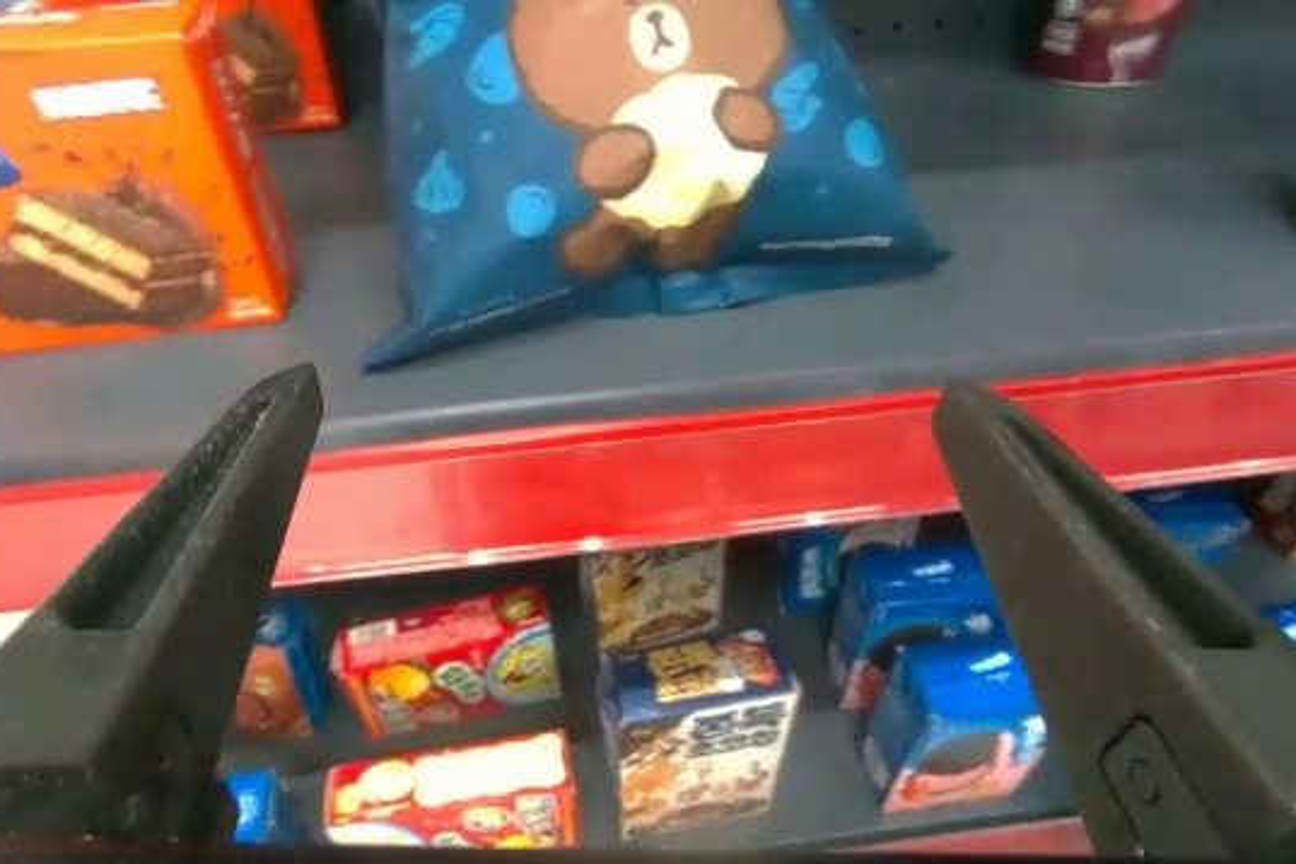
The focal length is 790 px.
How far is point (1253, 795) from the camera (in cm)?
6.5
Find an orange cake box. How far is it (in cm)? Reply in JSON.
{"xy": [481, 795], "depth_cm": 48.8}
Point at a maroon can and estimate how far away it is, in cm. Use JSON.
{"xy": [1125, 56], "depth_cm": 40.8}
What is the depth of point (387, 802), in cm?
48.8
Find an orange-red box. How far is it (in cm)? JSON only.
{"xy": [288, 85], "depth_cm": 40.8}
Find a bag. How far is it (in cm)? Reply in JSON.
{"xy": [643, 170], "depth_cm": 23.3}
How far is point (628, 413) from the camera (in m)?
0.254
